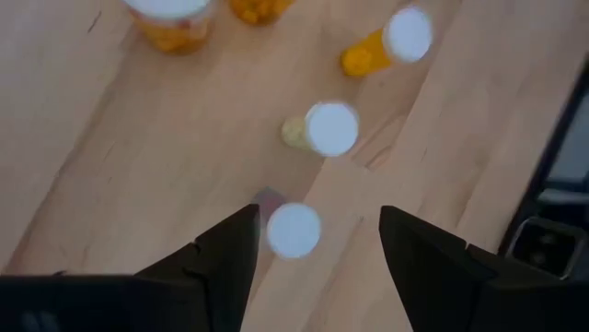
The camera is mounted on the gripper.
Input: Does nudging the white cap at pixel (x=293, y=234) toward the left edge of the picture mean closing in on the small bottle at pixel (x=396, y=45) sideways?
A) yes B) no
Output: B) no
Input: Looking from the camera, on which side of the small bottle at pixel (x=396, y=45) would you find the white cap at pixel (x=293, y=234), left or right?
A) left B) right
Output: A) left
